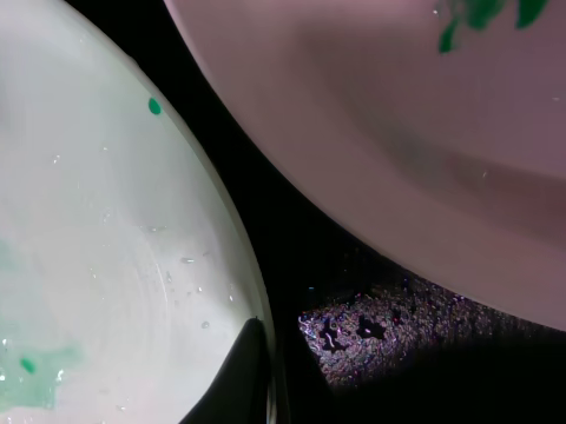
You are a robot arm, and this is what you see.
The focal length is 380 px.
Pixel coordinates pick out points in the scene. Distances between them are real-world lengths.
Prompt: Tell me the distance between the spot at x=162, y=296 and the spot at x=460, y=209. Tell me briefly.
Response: About 7.8 centimeters apart.

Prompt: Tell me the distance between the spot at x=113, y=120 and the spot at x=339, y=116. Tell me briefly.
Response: About 5.4 centimeters apart.

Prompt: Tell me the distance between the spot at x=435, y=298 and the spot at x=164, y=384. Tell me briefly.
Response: About 8.2 centimeters apart.

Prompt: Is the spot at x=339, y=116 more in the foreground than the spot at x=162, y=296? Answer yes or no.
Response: Yes

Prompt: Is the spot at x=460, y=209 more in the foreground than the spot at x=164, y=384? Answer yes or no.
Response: Yes

